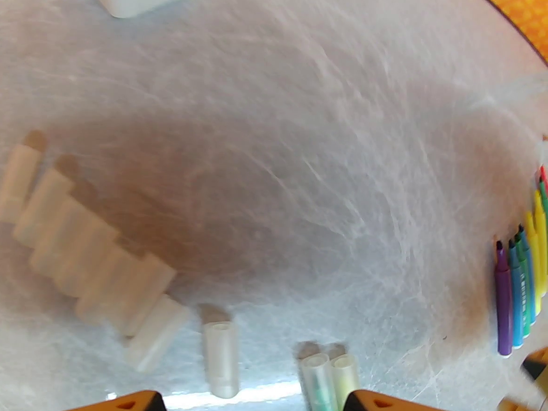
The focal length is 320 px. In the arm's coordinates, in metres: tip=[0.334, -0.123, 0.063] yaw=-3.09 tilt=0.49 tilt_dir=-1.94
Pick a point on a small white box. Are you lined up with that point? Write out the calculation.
Small white box: pixel (121, 6)
Spot straight below the gripper: (205, 341)
Error right in the picture ≈ -0.052 m
Error up in the picture ≈ 0.171 m
Picture right, in the arm's axes = (cos(yaw), sin(yaw)) = (cos(-3.09), sin(-3.09)) = (-0.999, -0.052)
Picture up, in the arm's axes = (-sin(yaw), cos(yaw)) = (0.052, -0.999)
Move = error right * picture right + error up * picture up = -0.052 * (-0.999, -0.052) + 0.171 * (0.052, -0.999) = (0.061, -0.168) m
Target = tip + move = (0.334, -0.123) + (0.061, -0.168) = (0.395, -0.291) m
Distance to move = sqrt(0.061^2 + (-0.168)^2) = 0.179 m
Lined up (within 0.02 m)? 0.179 >= 0.02, so no
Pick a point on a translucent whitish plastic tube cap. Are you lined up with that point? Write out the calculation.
Translucent whitish plastic tube cap: pixel (221, 336)
Spot straight below the gripper: (205, 341)
Error right in the picture ≈ 0.007 m
Error up in the picture ≈ 0.003 m
Picture right, in the arm's axes = (cos(yaw), sin(yaw)) = (cos(-3.09), sin(-3.09)) = (-0.999, -0.052)
Picture up, in the arm's axes = (-sin(yaw), cos(yaw)) = (0.052, -0.999)
Move = error right * picture right + error up * picture up = 0.007 * (-0.999, -0.052) + 0.003 * (0.052, -0.999) = (-0.007, -0.003) m
Target = tip + move = (0.334, -0.123) + (-0.007, -0.003) = (0.327, -0.126) m
Distance to move = sqrt((-0.007)^2 + (-0.003)^2) = 0.008 m
Lined up (within 0.02 m)? 0.008 < 0.02, so yes
